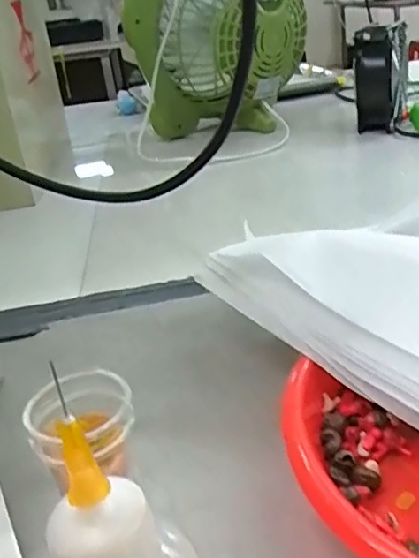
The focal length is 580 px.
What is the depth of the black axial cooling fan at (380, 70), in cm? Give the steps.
Edge pixels: (379, 24), (382, 130)
True size: about 12.6 cm
Apparent size = sqrt((382 - 379)^2 + (130 - 24)^2) = 106 px
Distance from the camera = focal length * true size / apparent size = 580 * 12.6 / 106 = 68.9 cm
